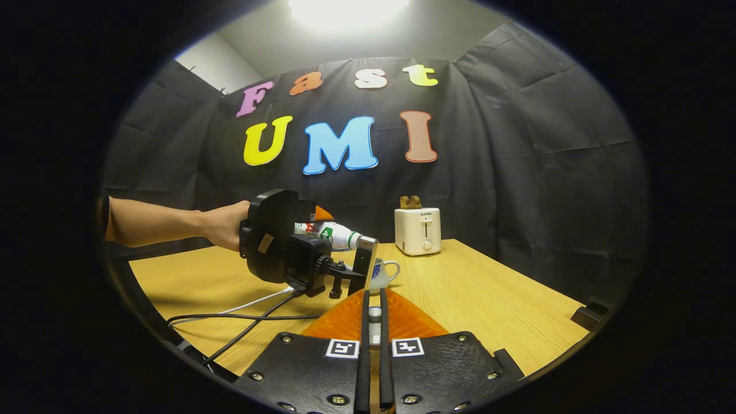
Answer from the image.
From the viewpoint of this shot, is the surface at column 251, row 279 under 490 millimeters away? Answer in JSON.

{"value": true}

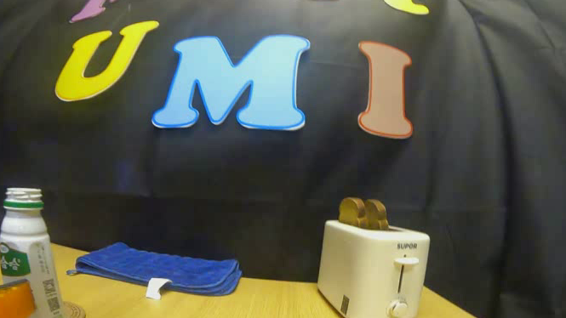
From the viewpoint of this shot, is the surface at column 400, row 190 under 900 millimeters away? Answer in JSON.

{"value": true}

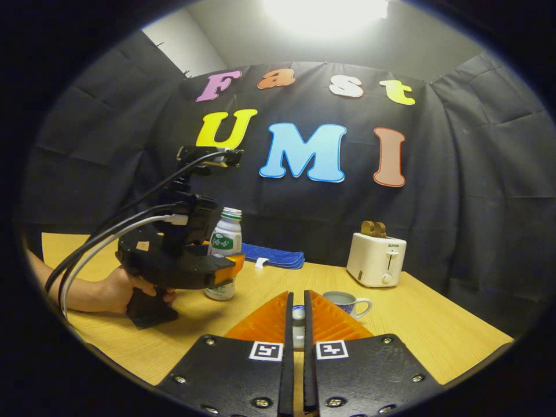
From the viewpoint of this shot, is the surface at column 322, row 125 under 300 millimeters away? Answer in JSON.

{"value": false}

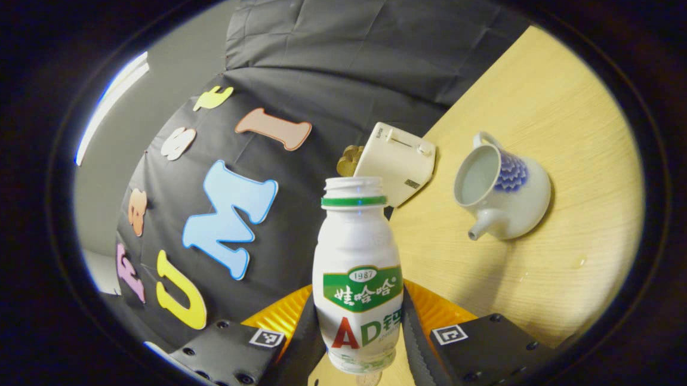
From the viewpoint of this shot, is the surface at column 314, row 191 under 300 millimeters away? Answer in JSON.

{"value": false}

